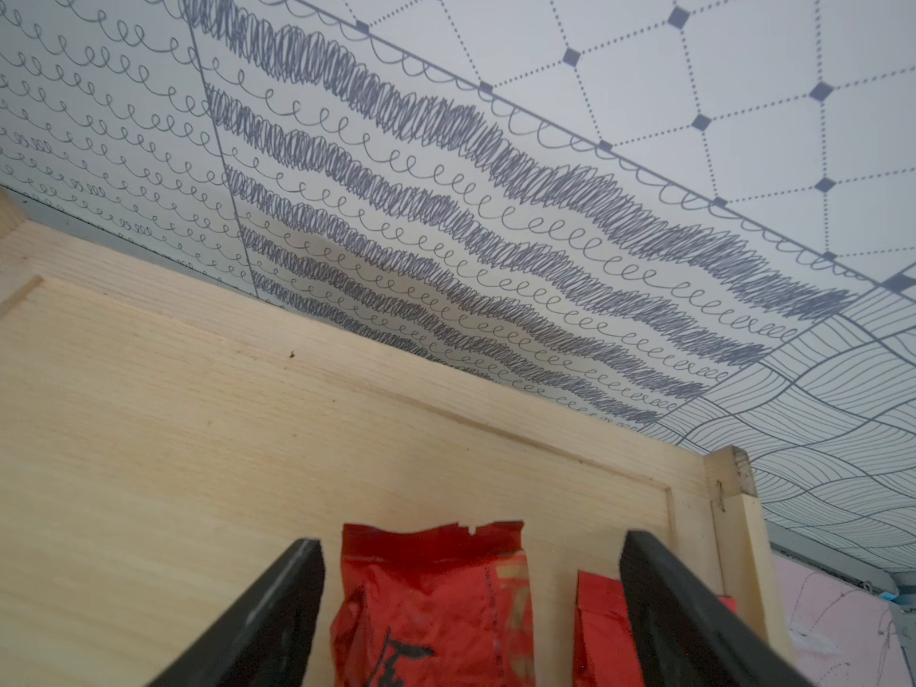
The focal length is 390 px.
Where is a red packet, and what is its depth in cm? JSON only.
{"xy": [434, 616], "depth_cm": 9.7}
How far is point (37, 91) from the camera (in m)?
0.29
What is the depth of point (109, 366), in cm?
12.9
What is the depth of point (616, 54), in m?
0.17
